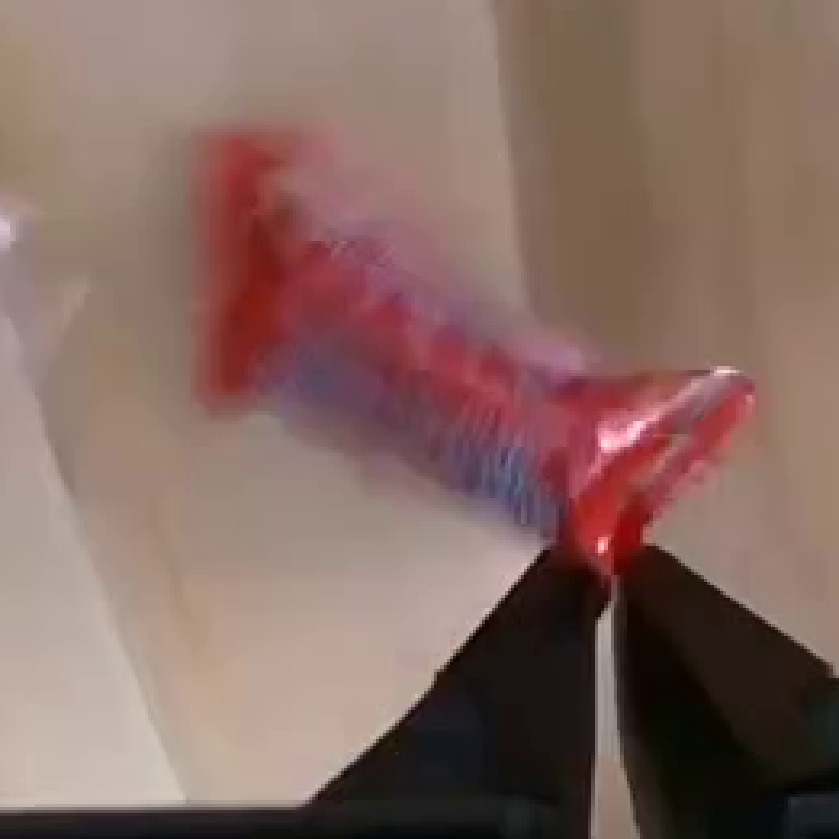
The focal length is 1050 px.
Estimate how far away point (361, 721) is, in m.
0.139
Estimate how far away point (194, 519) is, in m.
0.123
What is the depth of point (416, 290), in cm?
10.8
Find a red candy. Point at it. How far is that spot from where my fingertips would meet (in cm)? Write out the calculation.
Where the fingertips would meet: at (621, 590), depth ≈ 10.9 cm
Red candy: at (351, 342), depth ≈ 10.9 cm
Ahead = object depth - fingertip depth = 10.9 - 10.9 = 0.0 cm
Right of the fingertips ≈ -2.8 cm
Down from the fingertips ≈ -2.6 cm
Straight-line distance = sqrt(ahead^2 + right^2 + down^2) = sqrt(0.0^2 + (-2.8)^2 + (-2.6)^2) = 3.8 cm
